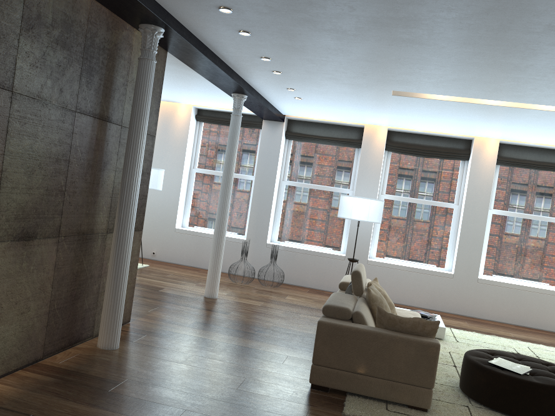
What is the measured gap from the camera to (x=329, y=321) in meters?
4.66

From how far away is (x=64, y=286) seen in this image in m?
4.55

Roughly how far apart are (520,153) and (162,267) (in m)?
6.50

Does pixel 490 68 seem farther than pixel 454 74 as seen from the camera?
No

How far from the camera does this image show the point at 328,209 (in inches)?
402

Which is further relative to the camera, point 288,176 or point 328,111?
point 288,176

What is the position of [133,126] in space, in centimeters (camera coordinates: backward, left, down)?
(-487, 127, -72)

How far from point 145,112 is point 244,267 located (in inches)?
223

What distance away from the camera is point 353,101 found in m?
7.64

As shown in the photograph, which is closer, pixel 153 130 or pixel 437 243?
pixel 153 130

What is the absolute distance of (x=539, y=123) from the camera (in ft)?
24.2

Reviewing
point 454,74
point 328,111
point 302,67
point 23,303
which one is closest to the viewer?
point 23,303

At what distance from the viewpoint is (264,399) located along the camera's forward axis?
4285 millimetres

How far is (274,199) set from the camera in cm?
1015

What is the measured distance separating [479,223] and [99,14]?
712cm

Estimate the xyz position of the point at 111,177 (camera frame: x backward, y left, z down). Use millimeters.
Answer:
(-5053, 1523, -284)

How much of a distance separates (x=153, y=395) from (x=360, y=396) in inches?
67.4

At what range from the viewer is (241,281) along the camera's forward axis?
9.60 metres

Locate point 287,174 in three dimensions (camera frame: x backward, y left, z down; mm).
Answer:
(-10394, -180, -626)

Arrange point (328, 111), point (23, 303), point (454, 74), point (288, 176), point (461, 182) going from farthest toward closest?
point (288, 176), point (461, 182), point (328, 111), point (454, 74), point (23, 303)

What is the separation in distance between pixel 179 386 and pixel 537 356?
496cm

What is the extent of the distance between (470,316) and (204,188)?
5312 millimetres

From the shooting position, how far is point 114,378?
4240mm
